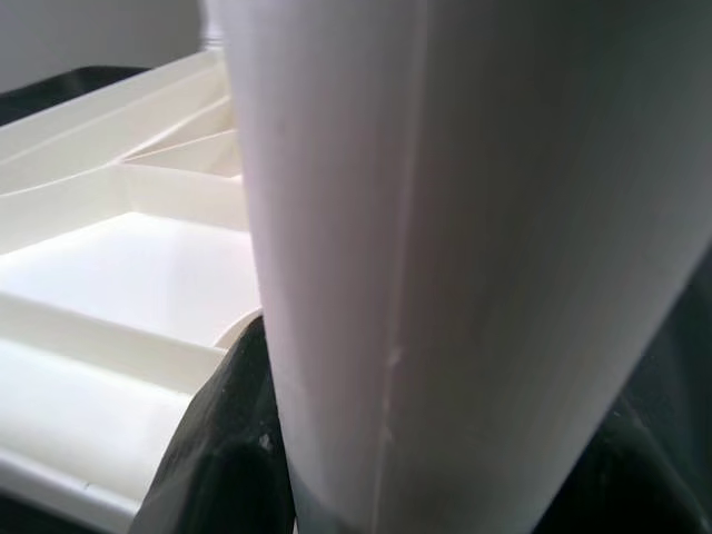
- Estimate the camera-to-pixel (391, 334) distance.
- 0.056 meters
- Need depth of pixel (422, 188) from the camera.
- 0.047 meters
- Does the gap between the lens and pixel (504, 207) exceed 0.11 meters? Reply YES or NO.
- NO
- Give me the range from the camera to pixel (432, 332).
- 0.054 meters
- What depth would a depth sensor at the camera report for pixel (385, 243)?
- 0.051 meters
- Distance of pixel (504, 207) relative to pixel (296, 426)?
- 0.039 meters
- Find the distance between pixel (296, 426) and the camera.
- 0.061 meters
